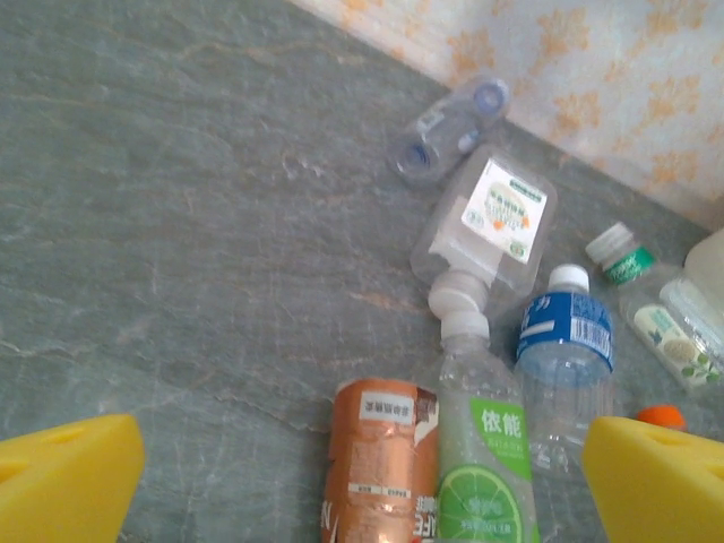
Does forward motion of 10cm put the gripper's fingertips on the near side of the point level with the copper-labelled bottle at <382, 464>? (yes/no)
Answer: no
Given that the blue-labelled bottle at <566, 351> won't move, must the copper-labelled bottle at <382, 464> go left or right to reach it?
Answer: right
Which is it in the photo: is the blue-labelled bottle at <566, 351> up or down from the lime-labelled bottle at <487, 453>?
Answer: up
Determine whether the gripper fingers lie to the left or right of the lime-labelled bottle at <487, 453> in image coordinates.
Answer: left
